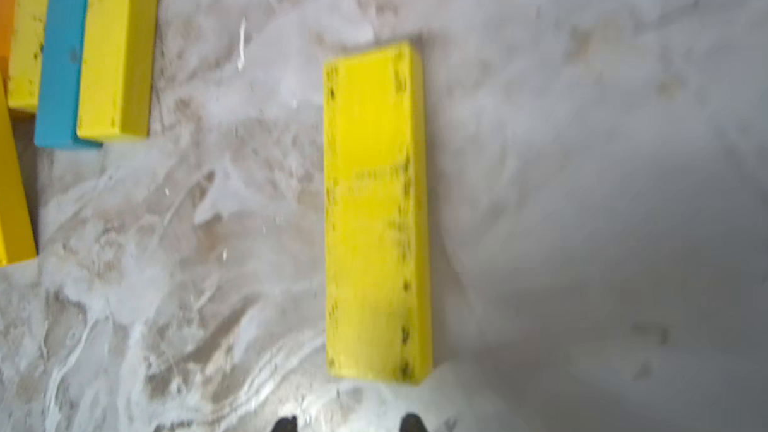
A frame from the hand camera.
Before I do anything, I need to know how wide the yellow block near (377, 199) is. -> about 3.0 centimetres
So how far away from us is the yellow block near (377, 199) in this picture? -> about 12.2 centimetres
